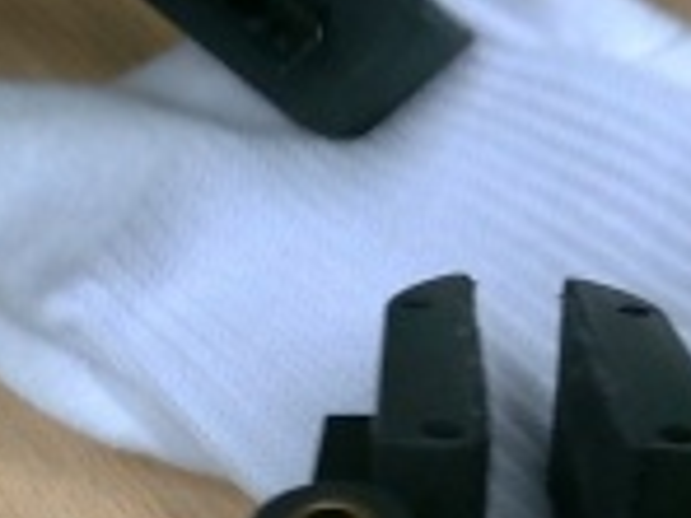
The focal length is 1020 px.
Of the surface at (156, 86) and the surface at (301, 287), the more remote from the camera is the surface at (156, 86).
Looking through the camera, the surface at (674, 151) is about 12.4 centimetres away.
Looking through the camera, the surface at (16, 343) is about 12.8 centimetres away.
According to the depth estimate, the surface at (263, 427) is 11.0 centimetres from the camera.
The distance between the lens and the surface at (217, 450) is 11.0 centimetres.
